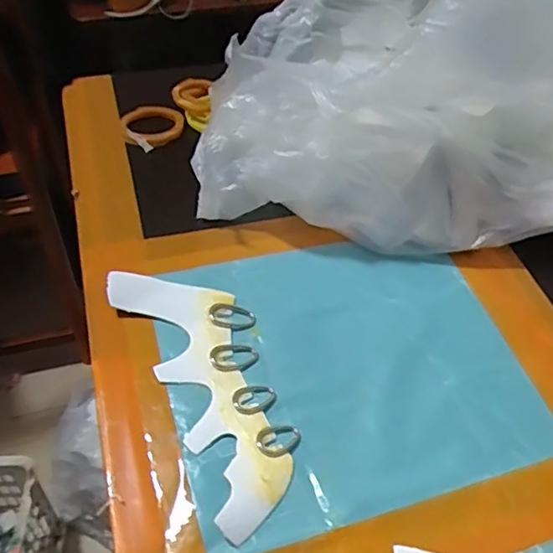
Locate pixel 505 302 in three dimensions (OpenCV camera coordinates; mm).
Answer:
(183, 20, 467)

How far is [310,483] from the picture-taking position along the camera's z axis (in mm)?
358

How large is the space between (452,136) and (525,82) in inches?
3.29

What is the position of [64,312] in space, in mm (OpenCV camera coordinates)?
(-431, 74, 1189)

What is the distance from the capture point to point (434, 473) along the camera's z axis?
1.188 ft

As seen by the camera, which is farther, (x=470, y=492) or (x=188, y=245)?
(x=188, y=245)

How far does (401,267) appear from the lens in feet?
1.58

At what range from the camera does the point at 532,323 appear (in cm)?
45.3

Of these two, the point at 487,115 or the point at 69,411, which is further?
the point at 69,411

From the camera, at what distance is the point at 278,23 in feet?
2.00

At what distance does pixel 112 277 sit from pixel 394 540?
26.9 cm

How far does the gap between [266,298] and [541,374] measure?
20.7 cm

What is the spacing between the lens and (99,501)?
3.139ft

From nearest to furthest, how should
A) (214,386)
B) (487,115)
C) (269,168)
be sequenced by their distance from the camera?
(214,386) < (269,168) < (487,115)

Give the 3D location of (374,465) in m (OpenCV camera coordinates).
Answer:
(0.062, 0.119, 0.367)

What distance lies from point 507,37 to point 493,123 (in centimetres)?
8.5

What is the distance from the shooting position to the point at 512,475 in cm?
36.1

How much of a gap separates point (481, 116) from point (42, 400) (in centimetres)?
109.4

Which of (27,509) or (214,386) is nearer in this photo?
(214,386)

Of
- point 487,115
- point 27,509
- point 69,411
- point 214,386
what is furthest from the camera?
point 69,411

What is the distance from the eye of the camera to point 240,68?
1.694 feet

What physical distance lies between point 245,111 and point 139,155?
0.442ft

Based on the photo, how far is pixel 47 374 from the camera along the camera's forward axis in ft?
4.14
